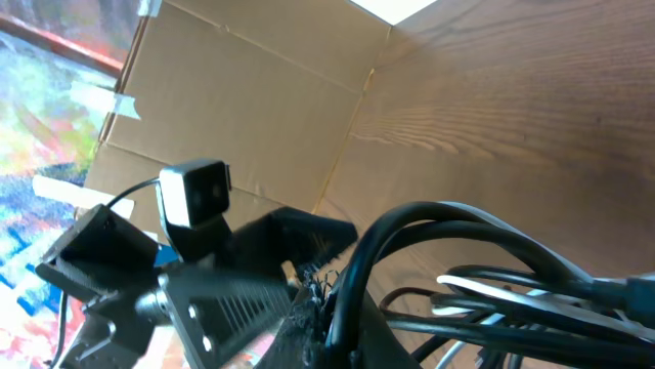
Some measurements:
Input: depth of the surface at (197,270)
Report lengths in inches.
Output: 8 in.
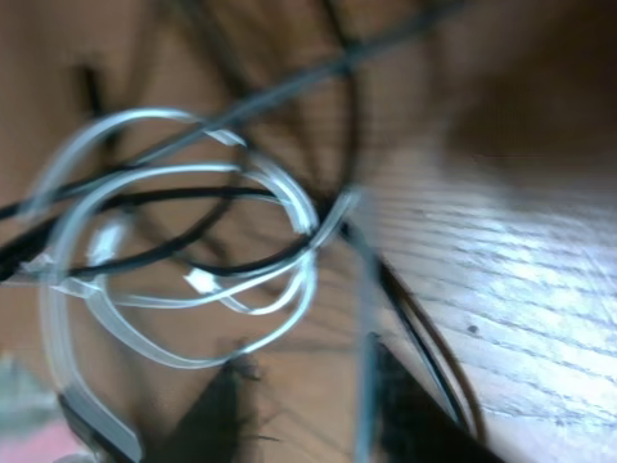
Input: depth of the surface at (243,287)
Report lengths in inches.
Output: 8 in.
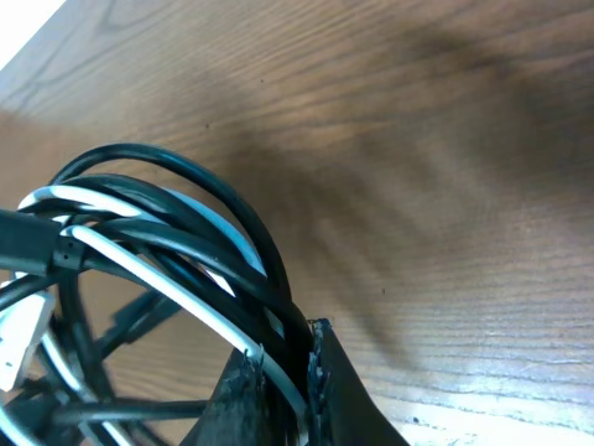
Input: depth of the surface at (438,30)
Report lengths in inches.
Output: 9 in.
